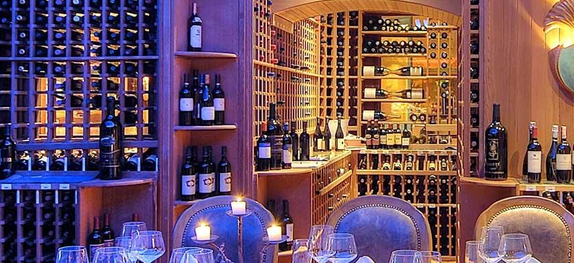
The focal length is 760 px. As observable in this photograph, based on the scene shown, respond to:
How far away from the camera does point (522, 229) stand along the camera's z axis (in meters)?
3.06

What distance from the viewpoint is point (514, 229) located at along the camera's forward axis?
3066mm

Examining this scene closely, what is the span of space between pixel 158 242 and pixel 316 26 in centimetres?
524

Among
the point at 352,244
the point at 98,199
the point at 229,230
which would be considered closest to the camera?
the point at 352,244

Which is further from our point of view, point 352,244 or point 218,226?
point 218,226

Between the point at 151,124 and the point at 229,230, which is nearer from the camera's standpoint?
the point at 229,230

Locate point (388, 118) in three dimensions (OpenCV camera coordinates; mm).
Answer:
(1159, -152, 8645)

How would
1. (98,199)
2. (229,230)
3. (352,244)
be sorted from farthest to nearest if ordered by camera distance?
(98,199)
(229,230)
(352,244)

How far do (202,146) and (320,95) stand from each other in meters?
3.19

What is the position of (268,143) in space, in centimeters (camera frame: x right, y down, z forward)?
(-12, 8, 508)

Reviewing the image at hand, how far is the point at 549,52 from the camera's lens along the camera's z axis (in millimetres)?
4683

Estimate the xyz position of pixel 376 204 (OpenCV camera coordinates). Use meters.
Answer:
(0.38, 0.31, 3.24)

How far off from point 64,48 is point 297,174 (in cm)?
174

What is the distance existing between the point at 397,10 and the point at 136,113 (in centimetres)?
246

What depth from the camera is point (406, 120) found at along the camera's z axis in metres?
8.68

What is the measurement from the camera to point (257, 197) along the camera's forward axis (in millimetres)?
5038

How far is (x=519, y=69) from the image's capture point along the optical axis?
4712 mm

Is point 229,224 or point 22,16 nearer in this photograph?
point 229,224

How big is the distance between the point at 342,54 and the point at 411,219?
17.0 ft

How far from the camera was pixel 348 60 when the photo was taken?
840 cm

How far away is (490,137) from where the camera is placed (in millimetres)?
4608

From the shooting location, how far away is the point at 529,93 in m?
4.71

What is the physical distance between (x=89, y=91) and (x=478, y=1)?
2.50 m
